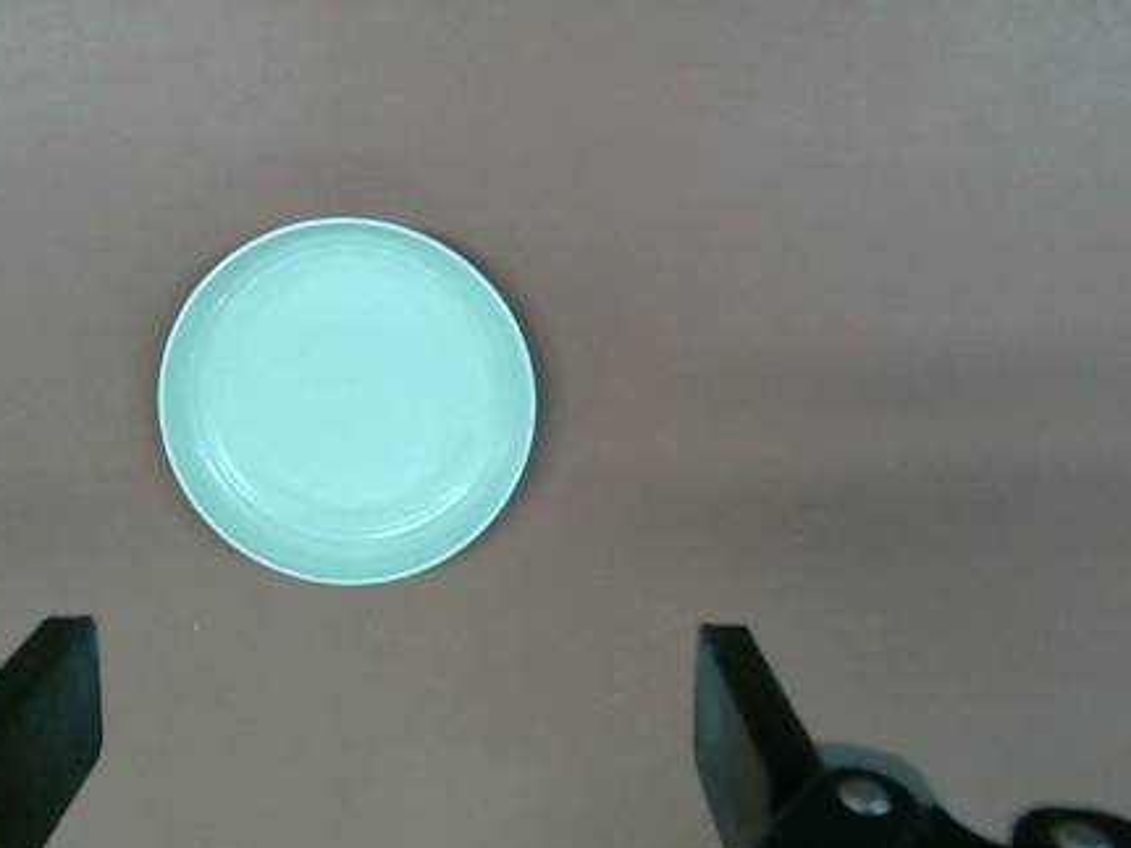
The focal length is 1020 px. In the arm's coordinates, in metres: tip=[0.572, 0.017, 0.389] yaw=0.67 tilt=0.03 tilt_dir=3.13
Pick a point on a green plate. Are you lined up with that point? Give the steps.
Green plate: at (347, 389)
Spot straight below the gripper: (462, 318)
Gap right in the picture: about -0.064 m
Gap up in the picture: about -0.039 m
Picture right, in the arm's axes = (cos(yaw), sin(yaw)) = (cos(0.67), sin(0.67)) = (0.784, 0.621)
Picture up, in the arm's axes = (-sin(yaw), cos(yaw)) = (-0.621, 0.784)
Move = gap right * picture right + gap up * picture up = -0.064 * (0.784, 0.621) + (-0.039) * (-0.621, 0.784) = (-0.026, -0.070) m
New position = tip + move = (0.572, 0.017) + (-0.026, -0.070) = (0.546, -0.053) m
Length of the move = sqrt((-0.026)^2 + (-0.070)^2) = 0.075 m
Lined up (within 0.02 m)? 0.075 >= 0.02, so no
